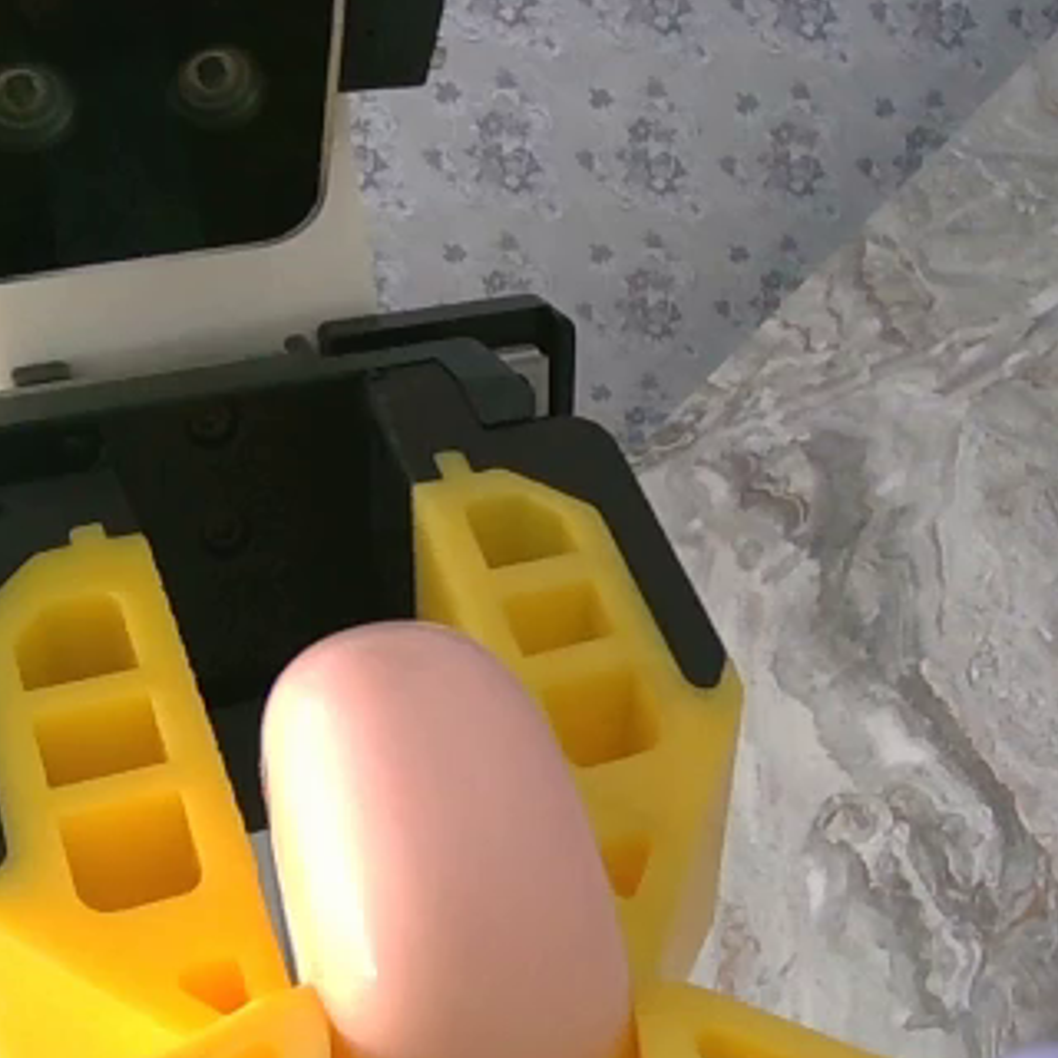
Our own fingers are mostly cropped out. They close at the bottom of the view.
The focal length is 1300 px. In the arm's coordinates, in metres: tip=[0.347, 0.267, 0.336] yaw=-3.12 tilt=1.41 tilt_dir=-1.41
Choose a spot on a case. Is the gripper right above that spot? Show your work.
Case: pixel (444, 897)
Where the gripper would land: (489, 1054)
Error right in the image ≈ 0.013 m (as if seen from straight overhead; perspective puts the point's pixel left of the landing spot)
Error up in the image ≈ -0.004 m
Image right, in the arm's axes = (cos(yaw), sin(yaw)) = (cos(-3.12), sin(-3.12)) = (-1.000, -0.022)
Image up, in the arm's axes = (-sin(yaw), cos(yaw)) = (0.022, -1.000)
Move = error right * image right + error up * image up = 0.013 * (-1.000, -0.022) + (-0.004) * (0.022, -1.000) = (-0.013, 0.004) m
Target = tip + move = (0.347, 0.267) + (-0.013, 0.004) = (0.334, 0.271) m
Distance to move = sqrt((-0.013)^2 + 0.004^2) = 0.014 m
Lined up (within 0.02 m)? 0.014 < 0.02, so yes
